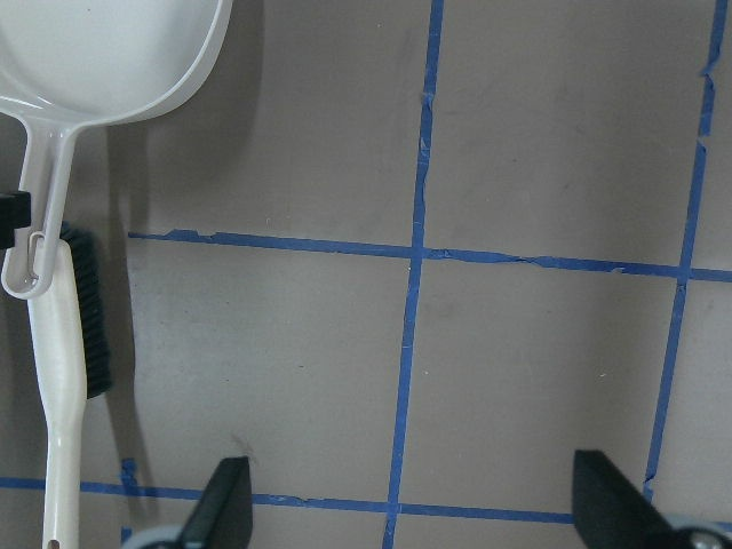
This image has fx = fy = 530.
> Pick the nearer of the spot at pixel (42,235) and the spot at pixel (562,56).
the spot at pixel (42,235)
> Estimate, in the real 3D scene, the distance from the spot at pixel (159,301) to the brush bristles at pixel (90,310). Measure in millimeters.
56mm
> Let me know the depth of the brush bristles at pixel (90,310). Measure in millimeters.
453mm
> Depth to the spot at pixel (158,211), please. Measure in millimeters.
454mm
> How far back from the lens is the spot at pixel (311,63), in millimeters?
438mm
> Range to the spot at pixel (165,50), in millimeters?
434mm
